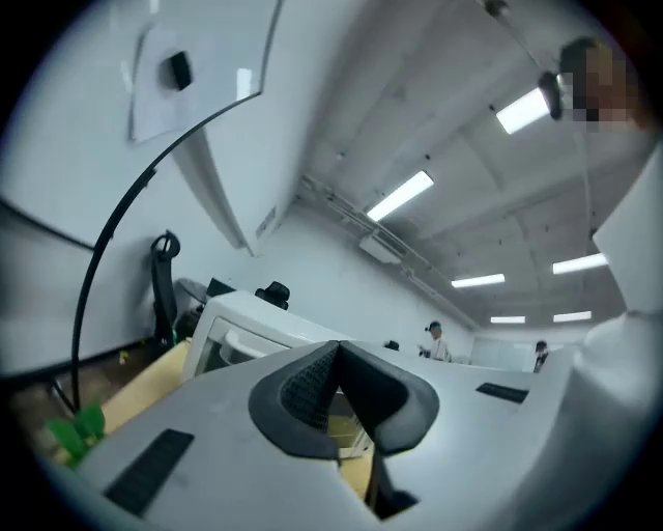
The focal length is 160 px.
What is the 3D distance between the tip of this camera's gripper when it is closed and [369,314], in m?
3.680

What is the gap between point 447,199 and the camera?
2149mm

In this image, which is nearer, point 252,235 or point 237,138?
point 237,138

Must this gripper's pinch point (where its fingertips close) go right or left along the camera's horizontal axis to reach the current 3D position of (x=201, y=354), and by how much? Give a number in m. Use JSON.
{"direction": "left", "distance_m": 0.182}

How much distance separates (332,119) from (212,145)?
165.9cm

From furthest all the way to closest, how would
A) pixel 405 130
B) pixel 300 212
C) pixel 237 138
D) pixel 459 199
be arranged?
pixel 300 212, pixel 459 199, pixel 405 130, pixel 237 138

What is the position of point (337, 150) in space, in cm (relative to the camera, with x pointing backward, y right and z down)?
(-196.2, 4.5, -164.6)

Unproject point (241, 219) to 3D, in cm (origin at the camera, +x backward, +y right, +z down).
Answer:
(-150.7, -99.0, -49.2)

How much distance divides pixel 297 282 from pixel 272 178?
201.0 cm

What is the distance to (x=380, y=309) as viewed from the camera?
143.41 inches

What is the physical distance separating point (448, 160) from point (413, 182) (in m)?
0.742

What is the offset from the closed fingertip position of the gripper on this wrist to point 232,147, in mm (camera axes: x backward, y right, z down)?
(-631, -643, -788)

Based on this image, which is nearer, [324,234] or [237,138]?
[237,138]

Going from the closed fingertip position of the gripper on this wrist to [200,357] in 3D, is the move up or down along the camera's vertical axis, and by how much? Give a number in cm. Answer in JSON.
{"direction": "down", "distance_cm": 6.8}

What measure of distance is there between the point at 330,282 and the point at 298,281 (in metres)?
0.688

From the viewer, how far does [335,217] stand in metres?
3.586

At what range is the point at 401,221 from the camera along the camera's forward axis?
3.076 m

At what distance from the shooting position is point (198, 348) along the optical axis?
0.492ft

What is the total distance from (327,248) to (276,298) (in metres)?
1.793

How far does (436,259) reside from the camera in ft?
12.158

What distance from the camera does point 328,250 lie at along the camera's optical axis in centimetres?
345.1

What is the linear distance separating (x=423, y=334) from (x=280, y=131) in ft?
17.378

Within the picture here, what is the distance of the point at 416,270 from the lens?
3.910 metres

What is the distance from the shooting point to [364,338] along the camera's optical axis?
133.21 inches

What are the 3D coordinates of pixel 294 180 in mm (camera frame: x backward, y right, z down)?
(-2415, -663, -1421)

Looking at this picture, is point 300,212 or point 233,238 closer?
point 233,238

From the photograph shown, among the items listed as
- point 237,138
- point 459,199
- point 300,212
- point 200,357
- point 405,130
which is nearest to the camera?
point 200,357
